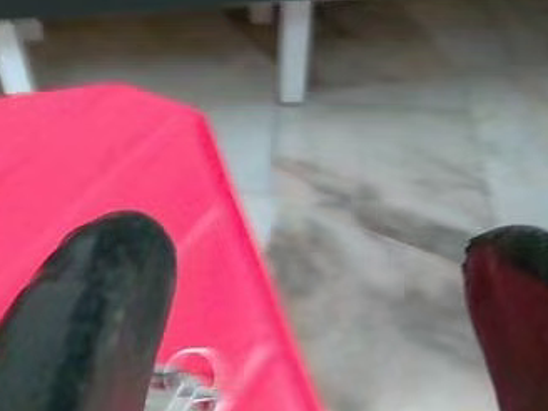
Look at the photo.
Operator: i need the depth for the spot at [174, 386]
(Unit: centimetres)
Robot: Its depth is about 20.2 centimetres.
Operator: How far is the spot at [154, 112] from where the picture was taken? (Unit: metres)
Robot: Roughly 0.328 metres.
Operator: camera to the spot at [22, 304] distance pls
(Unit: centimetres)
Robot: 6.9 centimetres from the camera.
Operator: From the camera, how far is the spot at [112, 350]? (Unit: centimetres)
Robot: Approximately 6.7 centimetres.
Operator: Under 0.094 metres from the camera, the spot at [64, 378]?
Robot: Yes.
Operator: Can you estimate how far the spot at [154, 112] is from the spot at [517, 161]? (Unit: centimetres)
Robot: I'd say 84.5 centimetres.
